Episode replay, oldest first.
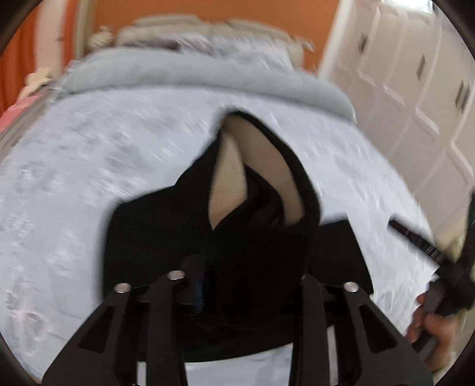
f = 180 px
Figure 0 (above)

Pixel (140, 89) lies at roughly 65.7 cm from the camera.
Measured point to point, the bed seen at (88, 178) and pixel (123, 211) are 14.1 cm apart.
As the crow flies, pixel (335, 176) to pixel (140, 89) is 85.8 cm.
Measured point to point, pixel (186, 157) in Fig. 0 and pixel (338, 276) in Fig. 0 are 37.3 cm apart.
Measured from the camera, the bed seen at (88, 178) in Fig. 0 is 29.1 cm away.
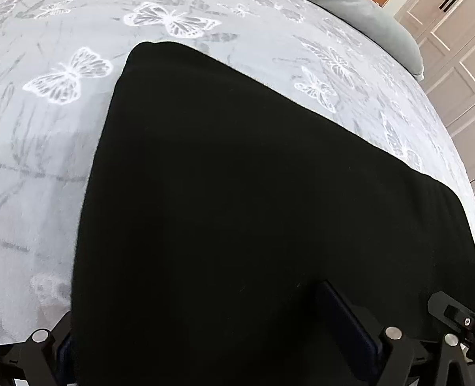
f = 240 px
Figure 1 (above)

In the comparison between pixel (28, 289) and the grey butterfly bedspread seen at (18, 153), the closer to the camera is pixel (28, 289).
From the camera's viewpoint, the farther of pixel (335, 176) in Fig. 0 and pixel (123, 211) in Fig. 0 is pixel (335, 176) in Fig. 0.
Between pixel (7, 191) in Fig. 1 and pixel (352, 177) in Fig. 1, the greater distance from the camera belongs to pixel (352, 177) in Fig. 1.
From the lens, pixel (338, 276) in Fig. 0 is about 24.0 cm away.
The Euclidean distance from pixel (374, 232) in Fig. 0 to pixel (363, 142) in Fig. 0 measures 55.9 cm.
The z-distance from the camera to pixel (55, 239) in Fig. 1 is 9.8 cm.
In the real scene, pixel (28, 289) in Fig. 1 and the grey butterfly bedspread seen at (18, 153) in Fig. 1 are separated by 8.7 cm, point to point.
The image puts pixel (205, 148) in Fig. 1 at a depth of 13.5 cm.
